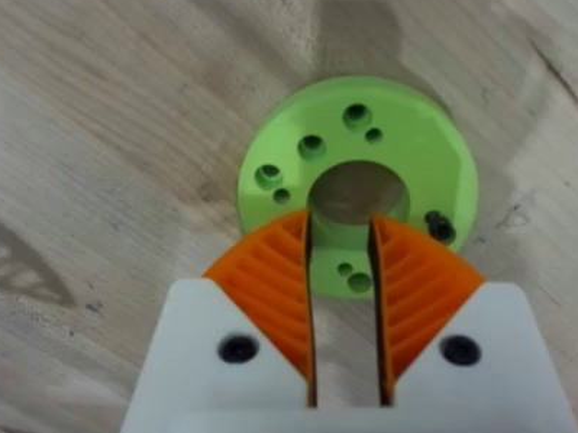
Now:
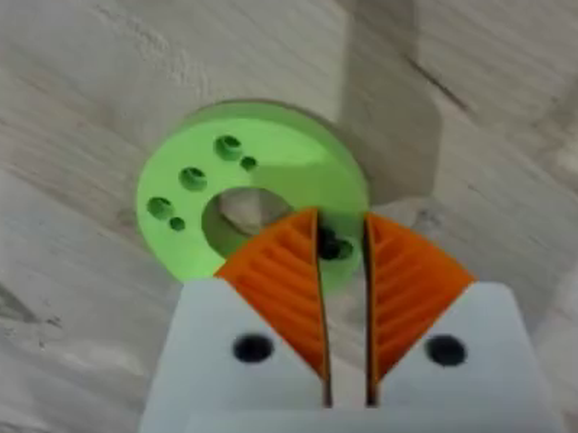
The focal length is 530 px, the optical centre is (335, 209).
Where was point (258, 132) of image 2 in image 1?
[390, 103]
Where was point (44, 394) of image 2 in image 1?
[58, 393]
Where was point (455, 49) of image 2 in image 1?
out of view
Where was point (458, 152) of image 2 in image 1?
[563, 147]
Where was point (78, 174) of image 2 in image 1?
[168, 140]
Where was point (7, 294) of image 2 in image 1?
[49, 272]
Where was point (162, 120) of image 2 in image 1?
[275, 89]
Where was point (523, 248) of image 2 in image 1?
out of view
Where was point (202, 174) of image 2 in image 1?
[320, 144]
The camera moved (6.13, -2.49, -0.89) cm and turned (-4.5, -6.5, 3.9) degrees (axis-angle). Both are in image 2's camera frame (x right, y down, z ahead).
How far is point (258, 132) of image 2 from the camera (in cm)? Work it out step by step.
Match in image 1: (390, 103)
Lens distortion: small
Without the rotation = (390, 103) rotated by (4.5, 6.5, -3.9) degrees = (444, 51)
Disparity in x = 444 − 258 = 186 px
Pixels from centre = 444 − 335 = 109 px
Depth = (focal length × move right − pixels from centre × move ahead) / disparity = (530 × 6.13 − 109 × (-0.89)) / 186 = (3248.9 − (-97.01)) / 186 = 3345.91 / 186 = 18.0 cm
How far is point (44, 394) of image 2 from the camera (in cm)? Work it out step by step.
Match in image 1: (58, 393)
Lens distortion: small
Without the rotation = (58, 393) rotated by (4.5, 6.5, -3.9) degrees = (147, 355)
Disparity in x = 147 − 44 = 103 px
Pixels from centre = 147 − 335 = -188 px
Depth = (focal length × move right − pixels from centre × move ahead) / disparity = (530 × 6.13 − (-188) × (-0.89)) / 103 = (3248.9 − 167.32) / 103 = 3081.58 / 103 = 29.9 cm
